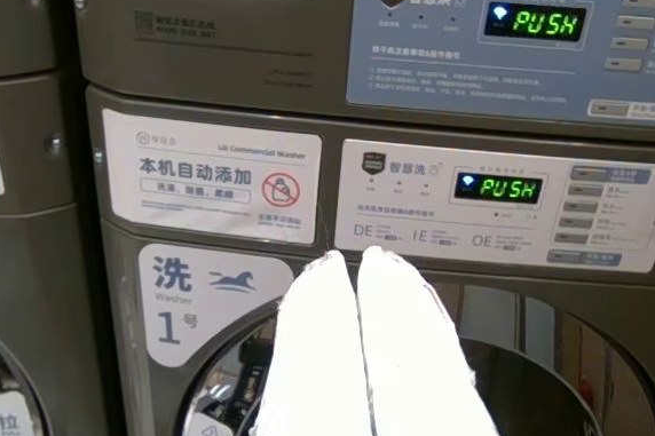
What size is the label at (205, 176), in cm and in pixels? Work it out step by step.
Real size ~ 18.9 cm
Endpoints: (107, 164), (316, 191)
Size in pixels = sqrt((316 - 107)**2 + (191 - 164)**2) = 211 px
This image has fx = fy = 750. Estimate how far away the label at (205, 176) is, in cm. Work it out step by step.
Depth = focal length * real size / size in pixels = 750 * 18.9 / 211 = 67.2 cm
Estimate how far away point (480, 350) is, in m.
0.738
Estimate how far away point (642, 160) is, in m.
0.602
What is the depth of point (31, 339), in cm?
81.5
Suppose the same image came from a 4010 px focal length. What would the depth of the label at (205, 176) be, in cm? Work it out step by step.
Depth = focal length * real size / size in pixels = 4010 * 18.9 / 211 = 359.2 cm
